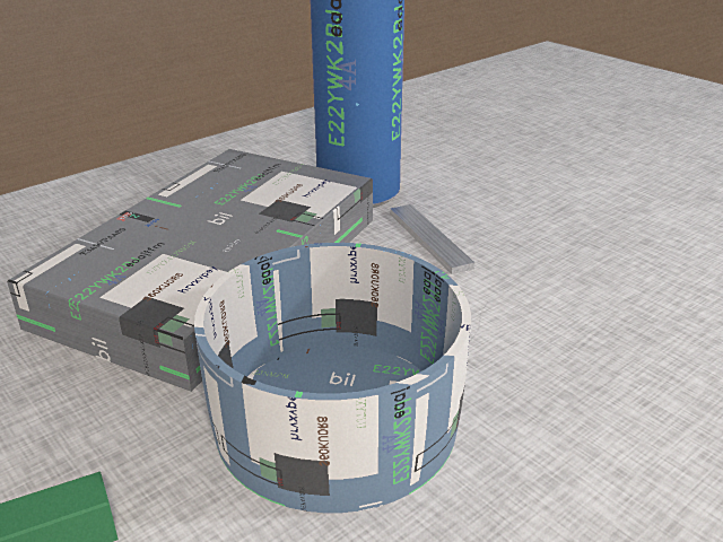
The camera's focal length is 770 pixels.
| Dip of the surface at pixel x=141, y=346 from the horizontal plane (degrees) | 90 |
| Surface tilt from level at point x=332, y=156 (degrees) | 90 |
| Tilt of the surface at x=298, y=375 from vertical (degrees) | 90 |
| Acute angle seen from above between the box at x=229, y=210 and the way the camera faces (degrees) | 27 |
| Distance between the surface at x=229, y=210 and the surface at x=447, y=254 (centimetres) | 12 |
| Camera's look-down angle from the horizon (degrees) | 31 |
